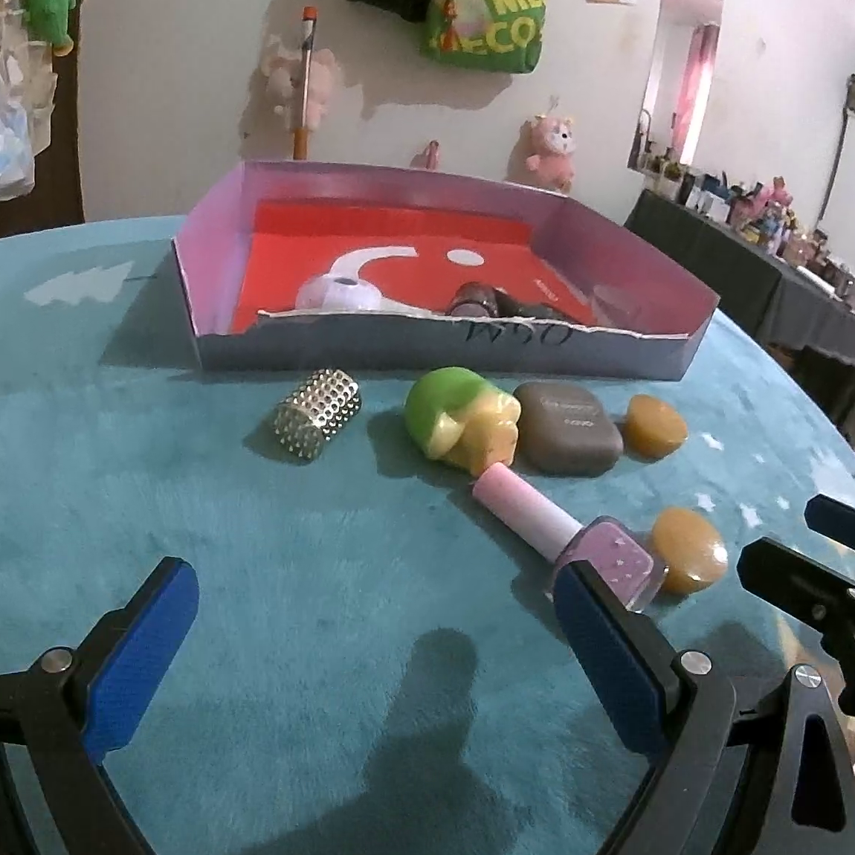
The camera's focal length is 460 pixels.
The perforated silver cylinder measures 0.023 m across.
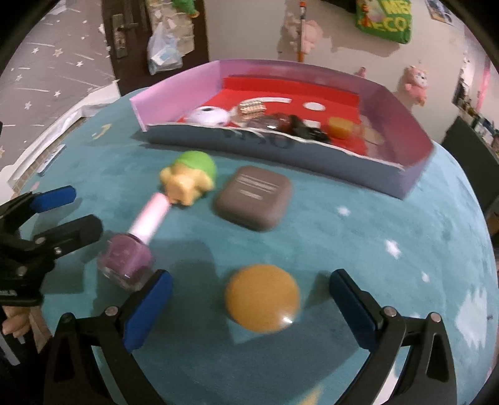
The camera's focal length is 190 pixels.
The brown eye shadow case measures 0.047 m across.
